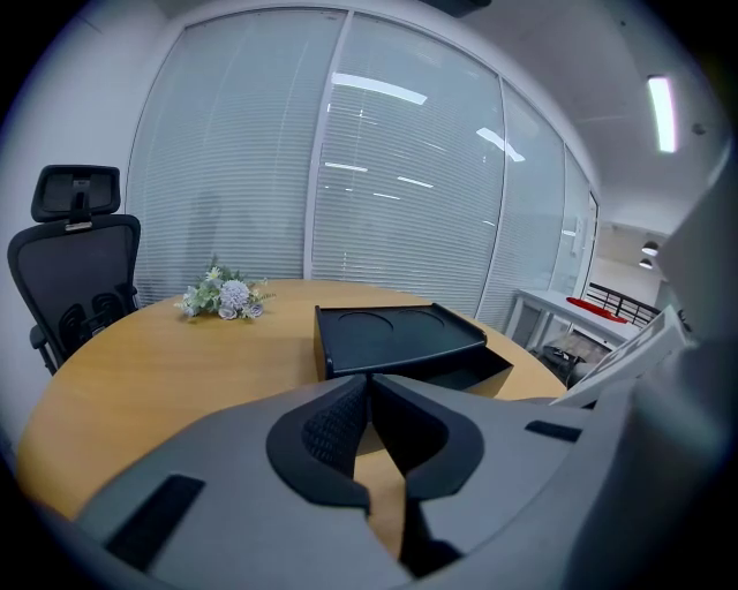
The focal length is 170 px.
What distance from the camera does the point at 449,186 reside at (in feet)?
2.432

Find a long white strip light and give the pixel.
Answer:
(660, 112)

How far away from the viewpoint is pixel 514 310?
3.747ft

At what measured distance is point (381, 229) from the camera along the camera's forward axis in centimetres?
74.1

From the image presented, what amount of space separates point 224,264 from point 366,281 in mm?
639

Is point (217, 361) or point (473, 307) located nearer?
point (217, 361)

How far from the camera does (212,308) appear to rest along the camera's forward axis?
292 millimetres

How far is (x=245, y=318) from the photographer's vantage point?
32.3 cm

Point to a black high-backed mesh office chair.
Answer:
[75,277]

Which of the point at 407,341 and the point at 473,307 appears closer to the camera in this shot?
the point at 407,341

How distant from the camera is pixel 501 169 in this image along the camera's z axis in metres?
0.771

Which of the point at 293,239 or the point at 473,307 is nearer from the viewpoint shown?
the point at 293,239

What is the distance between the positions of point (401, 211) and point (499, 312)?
107.8cm

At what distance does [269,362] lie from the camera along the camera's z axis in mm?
222

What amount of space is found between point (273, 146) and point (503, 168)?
124.5 centimetres

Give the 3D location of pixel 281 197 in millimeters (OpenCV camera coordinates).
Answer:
(-342, -385, 605)

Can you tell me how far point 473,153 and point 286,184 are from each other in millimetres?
958

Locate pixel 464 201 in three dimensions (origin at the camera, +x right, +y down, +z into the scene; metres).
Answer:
(0.505, -0.487, 0.784)

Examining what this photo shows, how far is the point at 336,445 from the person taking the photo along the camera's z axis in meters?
0.069
